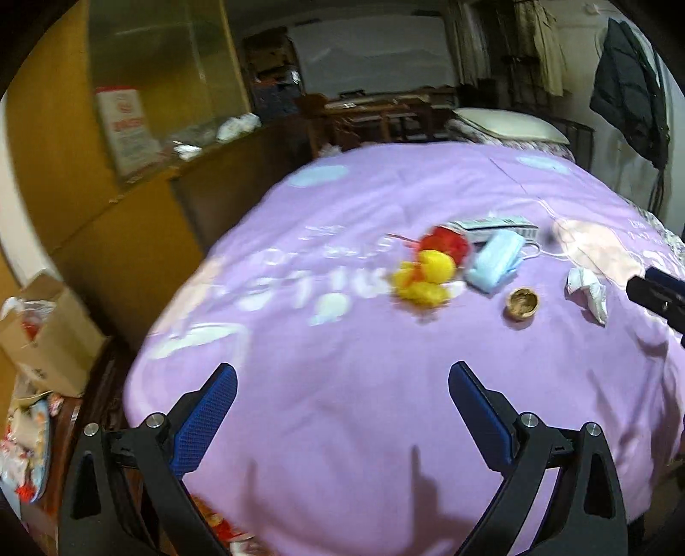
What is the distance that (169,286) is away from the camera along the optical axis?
0.46 m

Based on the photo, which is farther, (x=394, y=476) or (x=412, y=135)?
(x=412, y=135)

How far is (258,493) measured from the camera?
0.14m

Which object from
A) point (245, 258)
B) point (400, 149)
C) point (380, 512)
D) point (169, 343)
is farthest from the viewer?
point (400, 149)

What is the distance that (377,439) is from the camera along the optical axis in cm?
15.3

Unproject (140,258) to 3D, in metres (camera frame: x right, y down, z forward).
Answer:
(-0.412, -0.065, 0.415)

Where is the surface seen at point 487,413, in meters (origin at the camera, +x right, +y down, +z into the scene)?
(0.048, 0.041, 0.072)

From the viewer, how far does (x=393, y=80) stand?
2375mm

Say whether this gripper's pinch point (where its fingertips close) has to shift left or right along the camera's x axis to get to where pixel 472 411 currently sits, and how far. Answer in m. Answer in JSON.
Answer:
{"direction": "right", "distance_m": 0.048}

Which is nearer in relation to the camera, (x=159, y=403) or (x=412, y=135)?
(x=159, y=403)

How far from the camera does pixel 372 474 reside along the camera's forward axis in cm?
13.7

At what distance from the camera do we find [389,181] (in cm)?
46.7

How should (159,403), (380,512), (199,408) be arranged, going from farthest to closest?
(159,403) > (380,512) > (199,408)

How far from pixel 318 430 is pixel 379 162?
0.61 meters

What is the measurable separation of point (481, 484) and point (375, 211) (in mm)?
355

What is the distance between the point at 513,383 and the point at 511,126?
149.4 centimetres

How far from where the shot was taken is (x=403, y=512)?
0.11m

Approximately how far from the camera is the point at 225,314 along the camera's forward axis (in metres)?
0.27

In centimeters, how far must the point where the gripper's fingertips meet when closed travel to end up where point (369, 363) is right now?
7.3

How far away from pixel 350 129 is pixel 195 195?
92.1cm

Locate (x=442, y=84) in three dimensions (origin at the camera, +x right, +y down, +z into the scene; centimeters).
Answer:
(121.5, -255.9, 235.4)

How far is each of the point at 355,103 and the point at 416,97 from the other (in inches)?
17.63

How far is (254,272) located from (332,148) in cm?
113.8

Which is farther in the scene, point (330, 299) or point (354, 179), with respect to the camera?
point (354, 179)

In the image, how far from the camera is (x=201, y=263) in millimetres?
442

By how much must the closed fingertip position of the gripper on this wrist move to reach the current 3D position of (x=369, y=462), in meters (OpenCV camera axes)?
(0.017, 0.075, 0.012)

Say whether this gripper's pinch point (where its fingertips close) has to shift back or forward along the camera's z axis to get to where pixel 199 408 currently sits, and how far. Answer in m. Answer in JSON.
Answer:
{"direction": "back", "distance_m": 0.056}
